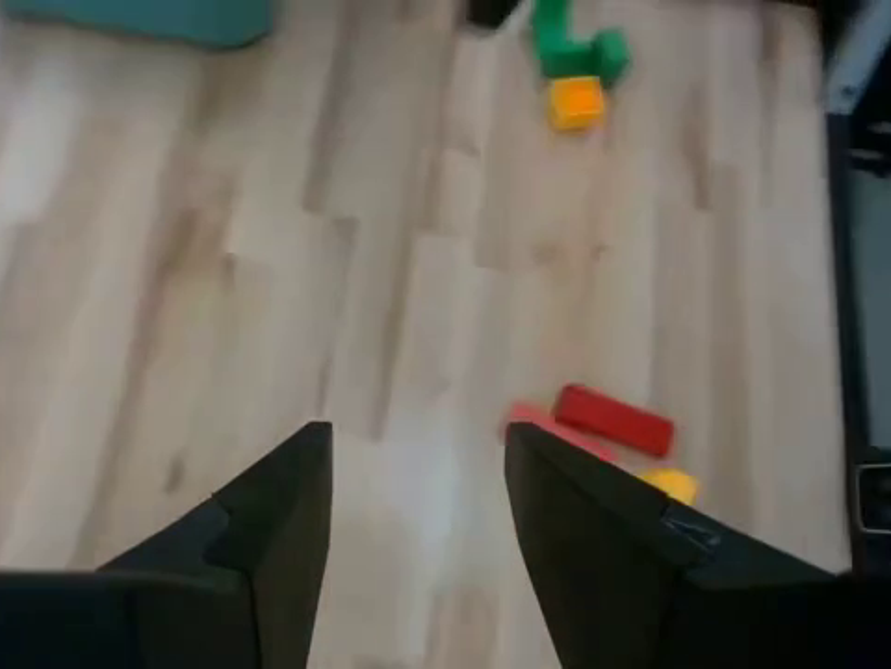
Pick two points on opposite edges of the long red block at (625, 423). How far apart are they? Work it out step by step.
Real size ≈ 8.0 cm
Edges: (557, 399), (673, 440)
Size in pixels = √((673 - 557)² + (440 - 399)²) = 123 px
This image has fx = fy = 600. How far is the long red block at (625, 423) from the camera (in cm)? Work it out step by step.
Depth = focal length × real size / size in pixels = 600 × 8.0 / 123 = 39.0 cm
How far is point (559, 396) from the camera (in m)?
0.405
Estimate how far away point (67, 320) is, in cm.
40.5
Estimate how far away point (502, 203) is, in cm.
45.2
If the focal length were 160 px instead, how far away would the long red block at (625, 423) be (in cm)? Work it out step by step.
Depth = focal length × real size / size in pixels = 160 × 8.0 / 123 = 10.4 cm
